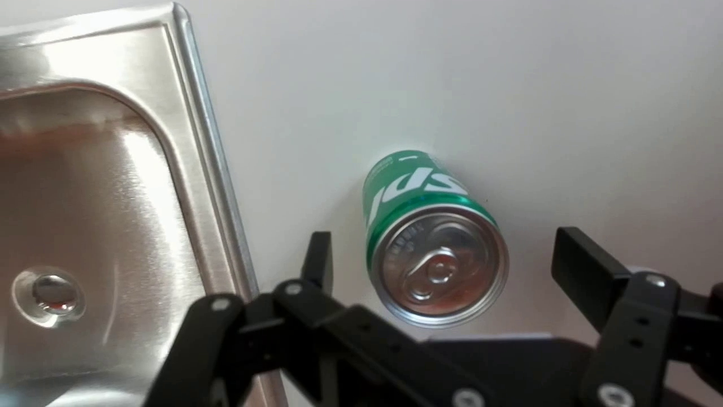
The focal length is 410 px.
Which one's further back, the sink at pixel [113, 225] or the spot at [705, 302]? Answer in a sentence.

Ranking the sink at pixel [113, 225] and the spot at [705, 302] by depth, the farther comes out as the sink at pixel [113, 225].

For the spot at [609, 74] and the spot at [488, 285], which is farther from the camera? Answer in a sentence.

Between the spot at [488, 285] and the spot at [609, 74], the one that lies farther from the camera is the spot at [609, 74].

Which object lies further away from the lens, the can at pixel [414, 190] or the spot at [319, 50]? Answer in a sentence.

Comparing how far the can at pixel [414, 190] and the spot at [319, 50] are from the camera, the farther is the spot at [319, 50].

